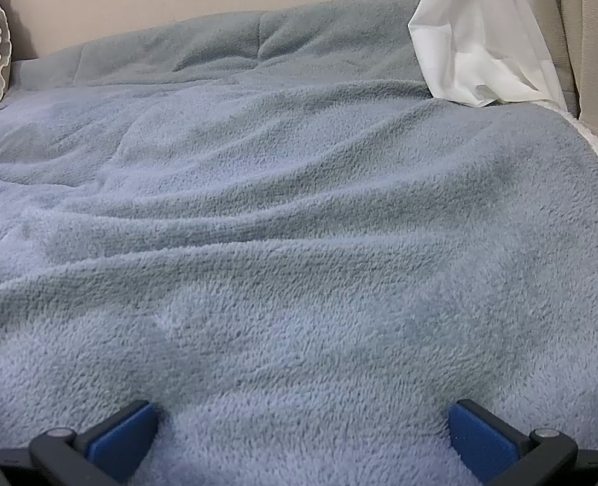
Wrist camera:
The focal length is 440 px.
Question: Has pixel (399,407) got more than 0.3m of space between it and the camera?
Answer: Nope.

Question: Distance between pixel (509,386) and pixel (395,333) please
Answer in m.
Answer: Approx. 0.045m.

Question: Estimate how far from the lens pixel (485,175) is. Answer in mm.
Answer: Approx. 236mm.

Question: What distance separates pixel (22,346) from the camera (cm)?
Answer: Approx. 15.3cm.

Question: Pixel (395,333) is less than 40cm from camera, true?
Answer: Yep.

